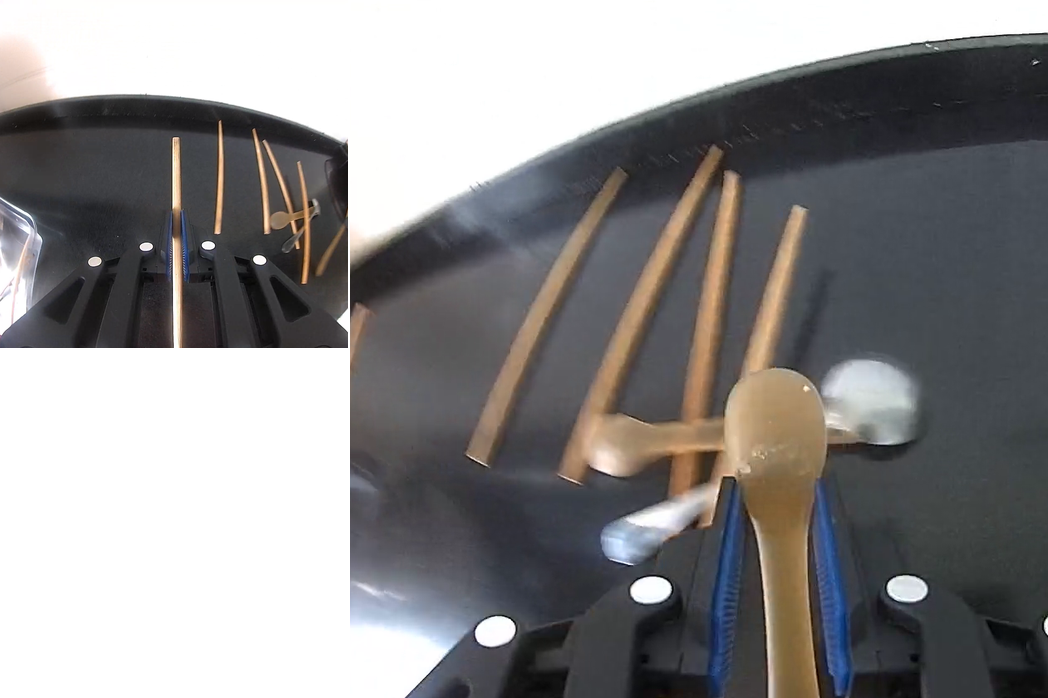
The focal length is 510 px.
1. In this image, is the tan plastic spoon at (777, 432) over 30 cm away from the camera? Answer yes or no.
no
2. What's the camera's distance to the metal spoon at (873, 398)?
19.8 cm
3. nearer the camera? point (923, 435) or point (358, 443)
point (923, 435)
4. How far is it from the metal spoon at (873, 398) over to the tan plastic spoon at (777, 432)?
9.3 cm
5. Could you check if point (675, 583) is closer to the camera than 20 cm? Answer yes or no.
yes
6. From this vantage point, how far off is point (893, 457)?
18.3 cm
